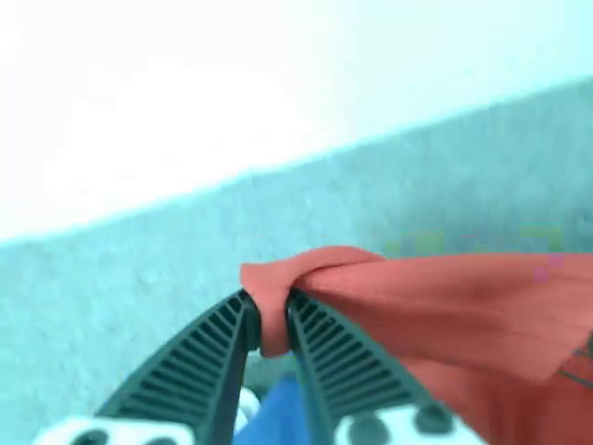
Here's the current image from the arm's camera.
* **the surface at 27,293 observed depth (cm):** 48.6
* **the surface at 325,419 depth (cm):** 8.0
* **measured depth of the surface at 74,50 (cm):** 38.2
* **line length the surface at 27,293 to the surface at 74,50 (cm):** 28.3
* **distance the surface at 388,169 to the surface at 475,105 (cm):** 12.2
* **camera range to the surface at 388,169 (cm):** 44.9
